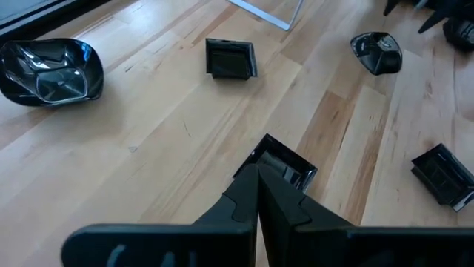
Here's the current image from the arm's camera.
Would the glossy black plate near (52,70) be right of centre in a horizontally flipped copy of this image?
yes

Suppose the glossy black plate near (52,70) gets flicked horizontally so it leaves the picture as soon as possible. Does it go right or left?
left

